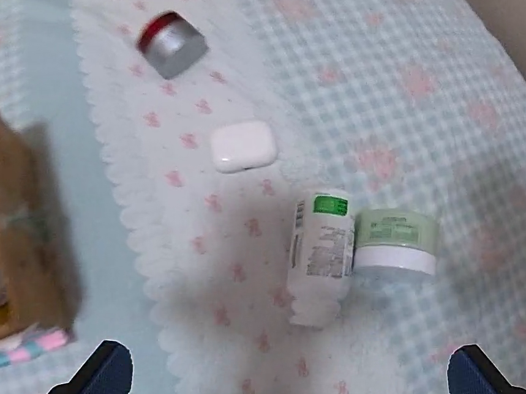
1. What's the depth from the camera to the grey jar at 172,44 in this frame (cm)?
I'd estimate 28.8 centimeters.
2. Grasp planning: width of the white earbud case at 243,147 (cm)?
That'd be about 5.5 centimeters.
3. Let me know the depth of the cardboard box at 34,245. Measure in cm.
The depth is 23.6 centimeters.
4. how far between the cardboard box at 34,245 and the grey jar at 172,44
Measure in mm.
Approximately 203 millimeters.
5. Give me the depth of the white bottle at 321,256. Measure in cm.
Estimated at 27.5 centimeters.
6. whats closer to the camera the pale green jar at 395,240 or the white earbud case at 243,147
It looks like the pale green jar is nearer.
